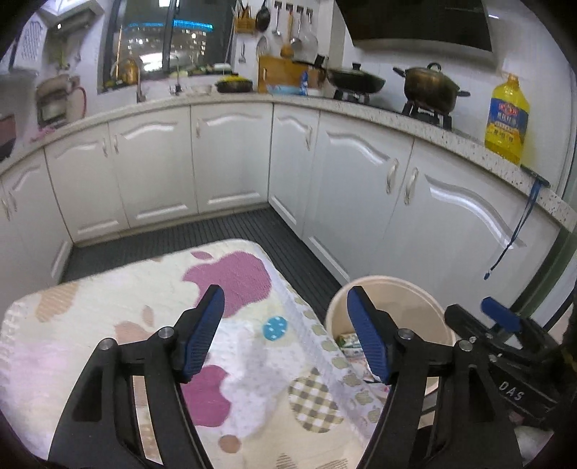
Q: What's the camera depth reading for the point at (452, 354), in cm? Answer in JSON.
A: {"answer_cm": 6.1}
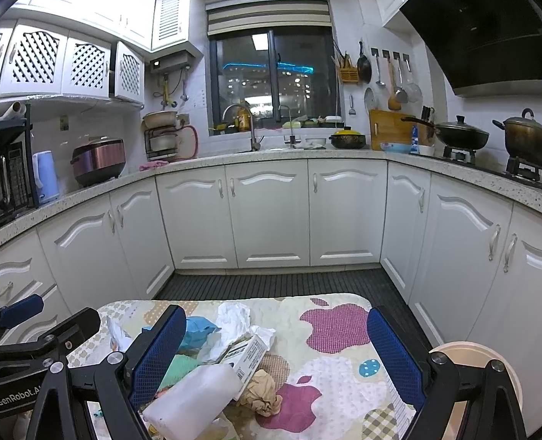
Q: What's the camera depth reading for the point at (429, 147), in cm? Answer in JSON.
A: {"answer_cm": 113.5}
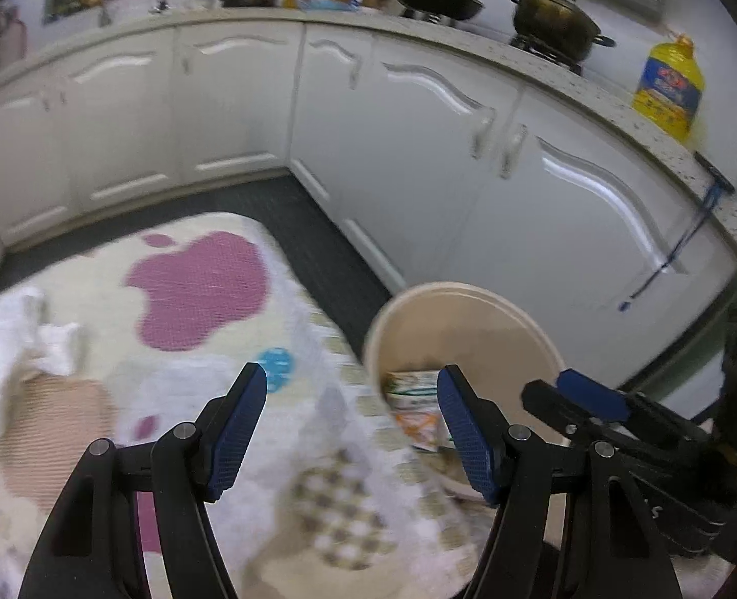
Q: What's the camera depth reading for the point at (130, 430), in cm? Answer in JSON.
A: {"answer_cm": 14.1}
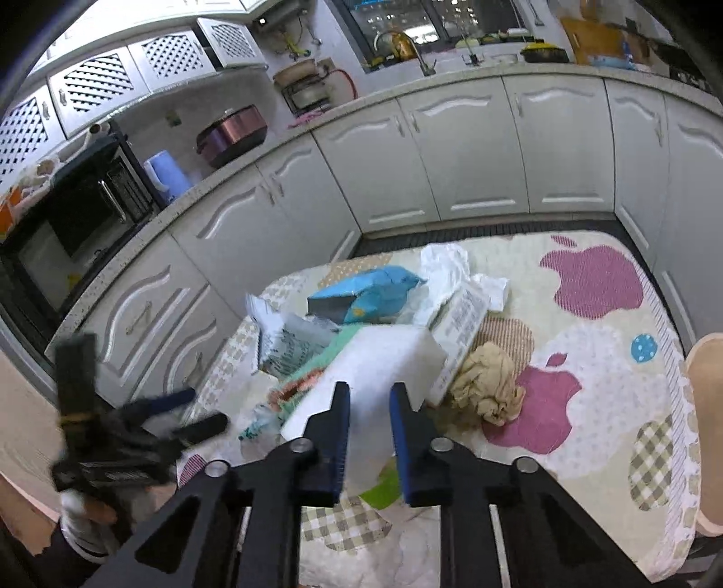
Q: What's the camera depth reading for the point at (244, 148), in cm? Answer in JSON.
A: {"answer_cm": 92.5}
